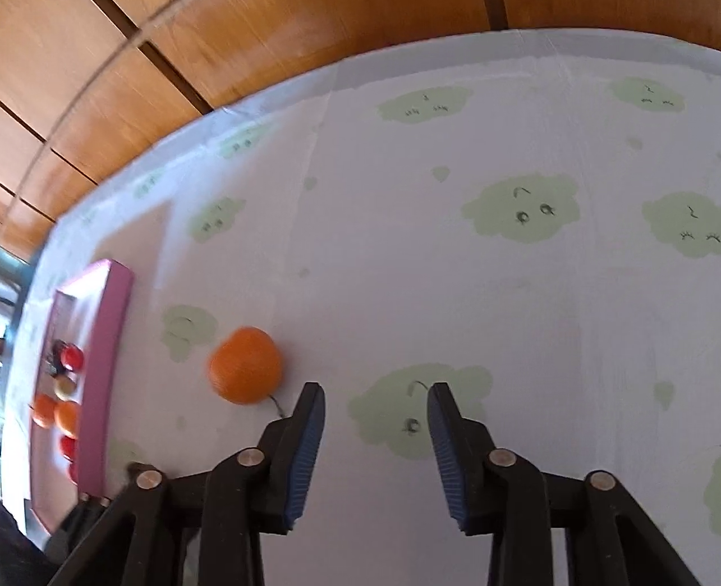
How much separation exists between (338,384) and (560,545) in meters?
0.137

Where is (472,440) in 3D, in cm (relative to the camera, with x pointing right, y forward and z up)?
(3.0, 8.5, -4.0)

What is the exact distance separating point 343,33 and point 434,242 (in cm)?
28.0

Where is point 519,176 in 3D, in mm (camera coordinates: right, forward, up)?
(92, 177, 68)

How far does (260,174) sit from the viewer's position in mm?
270

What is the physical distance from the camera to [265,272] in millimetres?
223

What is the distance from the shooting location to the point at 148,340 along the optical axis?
0.817ft

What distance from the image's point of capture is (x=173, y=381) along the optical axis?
22.0 centimetres

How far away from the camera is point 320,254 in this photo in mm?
210

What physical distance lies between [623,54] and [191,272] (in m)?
0.423

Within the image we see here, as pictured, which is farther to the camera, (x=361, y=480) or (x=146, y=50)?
(x=146, y=50)

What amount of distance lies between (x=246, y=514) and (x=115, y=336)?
0.291 metres

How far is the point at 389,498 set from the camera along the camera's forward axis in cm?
13.9

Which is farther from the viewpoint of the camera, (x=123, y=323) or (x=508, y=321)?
(x=123, y=323)

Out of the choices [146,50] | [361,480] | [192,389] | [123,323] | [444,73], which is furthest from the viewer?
[146,50]

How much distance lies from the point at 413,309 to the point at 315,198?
11.1 centimetres

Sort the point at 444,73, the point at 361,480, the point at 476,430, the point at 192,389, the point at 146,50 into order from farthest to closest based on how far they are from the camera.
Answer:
the point at 146,50 → the point at 444,73 → the point at 192,389 → the point at 361,480 → the point at 476,430

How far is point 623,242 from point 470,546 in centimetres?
16.6

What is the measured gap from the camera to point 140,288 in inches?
11.16

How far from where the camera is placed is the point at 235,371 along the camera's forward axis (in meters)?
0.160

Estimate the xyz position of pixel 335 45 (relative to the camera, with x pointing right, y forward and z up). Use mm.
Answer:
(-31, 307, 272)

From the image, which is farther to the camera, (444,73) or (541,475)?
(444,73)

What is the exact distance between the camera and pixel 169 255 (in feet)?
0.924
